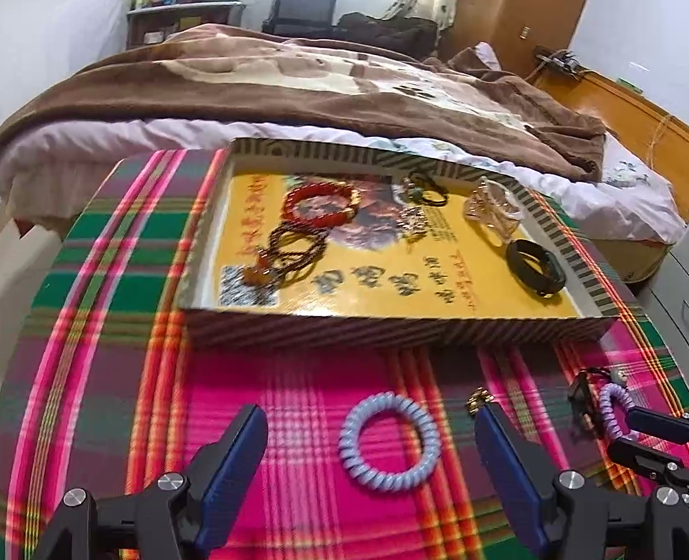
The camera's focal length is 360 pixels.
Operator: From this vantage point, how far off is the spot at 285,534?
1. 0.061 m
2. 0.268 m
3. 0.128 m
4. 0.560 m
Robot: 3
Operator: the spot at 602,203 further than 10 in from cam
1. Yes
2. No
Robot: 1
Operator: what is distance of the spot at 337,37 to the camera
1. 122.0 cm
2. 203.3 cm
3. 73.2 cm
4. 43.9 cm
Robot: 2
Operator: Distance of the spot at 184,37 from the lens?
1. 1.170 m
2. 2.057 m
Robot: 1
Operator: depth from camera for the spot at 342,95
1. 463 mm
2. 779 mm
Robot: 2
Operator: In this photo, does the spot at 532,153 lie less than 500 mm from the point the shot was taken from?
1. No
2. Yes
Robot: 1
